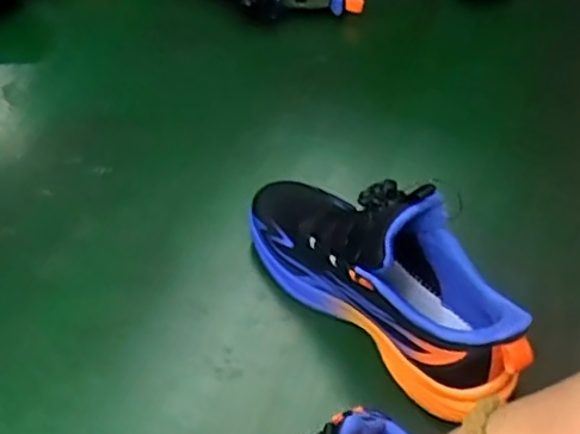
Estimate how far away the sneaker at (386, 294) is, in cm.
49.7
